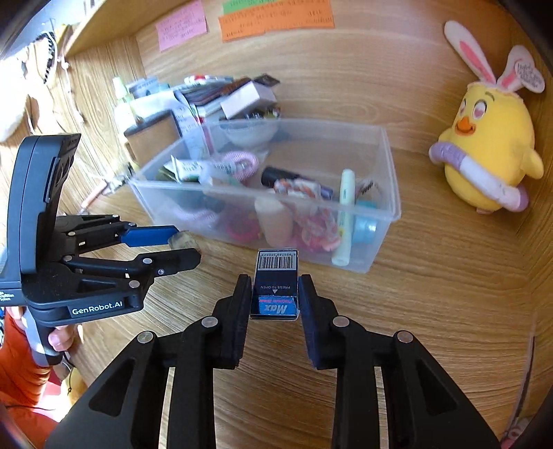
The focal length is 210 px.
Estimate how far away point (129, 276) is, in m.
0.11
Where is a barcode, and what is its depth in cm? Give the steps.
Location: (268, 261)
Opposite edges: (258, 260), (296, 260)
Size in pixels = 296 - 258 = 38 px
True size ≈ 2.4 cm
Distance from the camera = focal length · true size / size in pixels = 210 · 2.4 / 38 = 13.3 cm
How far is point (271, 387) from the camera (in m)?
0.12
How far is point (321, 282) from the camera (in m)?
0.17
